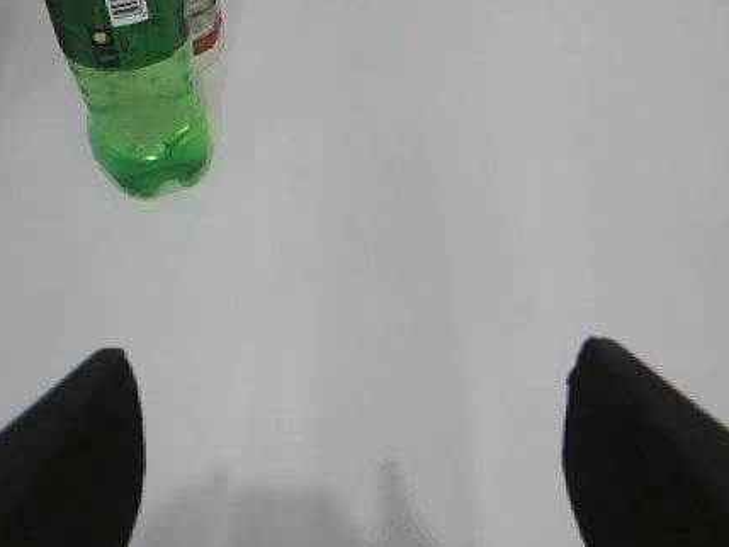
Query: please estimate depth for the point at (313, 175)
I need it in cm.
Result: 41.7cm
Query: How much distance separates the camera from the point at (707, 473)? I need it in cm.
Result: 8.6cm
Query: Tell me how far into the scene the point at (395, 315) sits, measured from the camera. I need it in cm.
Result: 37.7cm
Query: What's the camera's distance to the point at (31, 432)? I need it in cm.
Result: 9.6cm
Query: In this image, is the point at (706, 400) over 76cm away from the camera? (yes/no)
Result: No
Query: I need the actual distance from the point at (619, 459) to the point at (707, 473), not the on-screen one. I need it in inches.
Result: 0.7in
